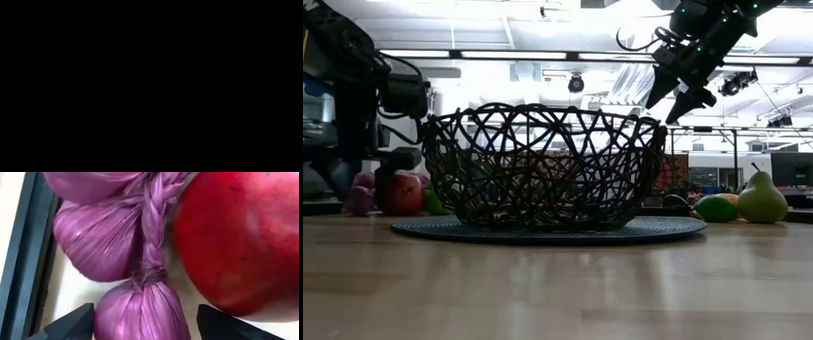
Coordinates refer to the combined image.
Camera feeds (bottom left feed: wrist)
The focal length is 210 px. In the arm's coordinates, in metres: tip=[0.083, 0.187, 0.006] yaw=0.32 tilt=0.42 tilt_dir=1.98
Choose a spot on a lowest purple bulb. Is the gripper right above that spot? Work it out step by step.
Lowest purple bulb: pixel (142, 330)
Where the gripper would land: (150, 313)
Error right in the picture ≈ -0.004 m
Error up in the picture ≈ -0.004 m
Picture right, in the arm's axes = (cos(yaw), sin(yaw)) = (cos(0.32), sin(0.32)) = (0.949, 0.315)
Picture up, in the arm's axes = (-sin(yaw), cos(yaw)) = (-0.315, 0.949)
Move = error right × picture right + error up × picture up = -0.004 × (0.949, 0.315) + (-0.004) × (-0.315, 0.949) = (-0.003, -0.005) m
New position = tip + move = (0.083, 0.187) + (-0.003, -0.005) = (0.080, 0.182) m
Length of the move = √((-0.003)² + (-0.005)²) = 0.006 m
Lined up (within 0.02 m)? 0.006 < 0.02, so yes
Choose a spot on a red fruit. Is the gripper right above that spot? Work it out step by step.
Red fruit: pixel (257, 238)
Where the gripper would land: (150, 313)
Error right in the picture ≈ 0.032 m
Error up in the picture ≈ 0.029 m
Picture right, in the arm's axes = (cos(yaw), sin(yaw)) = (cos(0.32), sin(0.32)) = (0.949, 0.315)
Picture up, in the arm's axes = (-sin(yaw), cos(yaw)) = (-0.315, 0.949)
Move = error right × picture right + error up × picture up = 0.032 × (0.949, 0.315) + 0.029 × (-0.315, 0.949) = (0.021, 0.038) m
New position = tip + move = (0.083, 0.187) + (0.021, 0.038) = (0.104, 0.225) m
Length of the move = √(0.021² + 0.038²) = 0.043 m
Lined up (within 0.02 m)? 0.043 ≥ 0.02, so no
